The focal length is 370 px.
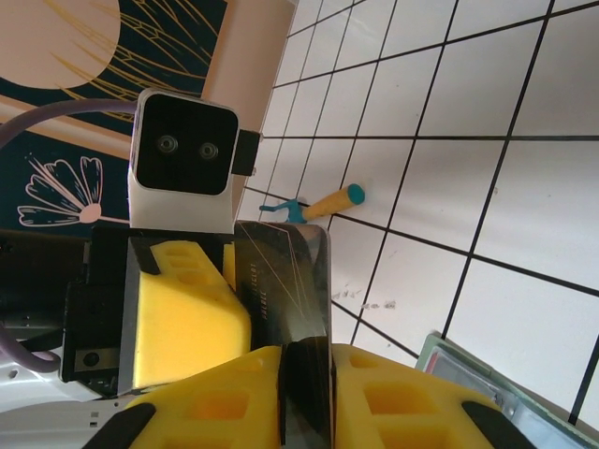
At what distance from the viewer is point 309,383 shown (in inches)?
3.10

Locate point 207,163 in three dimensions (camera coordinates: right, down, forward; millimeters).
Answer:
(-43, -30, 173)

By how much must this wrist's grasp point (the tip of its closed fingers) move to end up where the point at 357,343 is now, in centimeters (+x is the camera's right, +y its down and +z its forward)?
(6.0, 8.8, 29.8)

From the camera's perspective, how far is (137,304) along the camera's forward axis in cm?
11.0

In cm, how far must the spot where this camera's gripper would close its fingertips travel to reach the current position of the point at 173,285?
4.4

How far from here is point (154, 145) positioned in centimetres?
16.0

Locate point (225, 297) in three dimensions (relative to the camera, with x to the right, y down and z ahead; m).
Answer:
(-0.022, 0.020, 0.107)

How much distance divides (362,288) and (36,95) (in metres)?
0.61

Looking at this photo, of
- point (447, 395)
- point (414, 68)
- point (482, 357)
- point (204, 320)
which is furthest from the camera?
point (414, 68)

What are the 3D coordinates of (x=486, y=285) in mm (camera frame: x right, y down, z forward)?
(147, 45, 289)

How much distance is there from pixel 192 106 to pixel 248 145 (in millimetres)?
32

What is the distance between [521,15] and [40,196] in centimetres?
72.0

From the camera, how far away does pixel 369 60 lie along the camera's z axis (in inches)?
18.75

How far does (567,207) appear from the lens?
0.828 ft

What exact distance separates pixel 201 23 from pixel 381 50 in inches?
16.29

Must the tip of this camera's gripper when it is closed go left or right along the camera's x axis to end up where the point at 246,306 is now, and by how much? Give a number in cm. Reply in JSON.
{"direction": "left", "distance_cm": 1.8}

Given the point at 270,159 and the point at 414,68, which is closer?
the point at 414,68

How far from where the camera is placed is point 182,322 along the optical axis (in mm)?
104

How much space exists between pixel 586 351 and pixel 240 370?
9.79 inches

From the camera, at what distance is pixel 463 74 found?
0.35 meters

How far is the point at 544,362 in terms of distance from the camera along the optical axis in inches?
9.65

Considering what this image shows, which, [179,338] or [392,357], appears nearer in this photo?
[179,338]

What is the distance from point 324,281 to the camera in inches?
3.09

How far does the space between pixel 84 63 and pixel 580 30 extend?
0.69 m

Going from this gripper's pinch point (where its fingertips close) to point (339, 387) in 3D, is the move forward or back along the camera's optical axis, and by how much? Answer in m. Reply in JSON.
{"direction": "back", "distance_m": 0.025}

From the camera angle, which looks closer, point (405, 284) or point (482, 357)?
point (482, 357)

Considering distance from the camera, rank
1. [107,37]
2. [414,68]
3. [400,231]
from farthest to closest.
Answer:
[107,37], [414,68], [400,231]
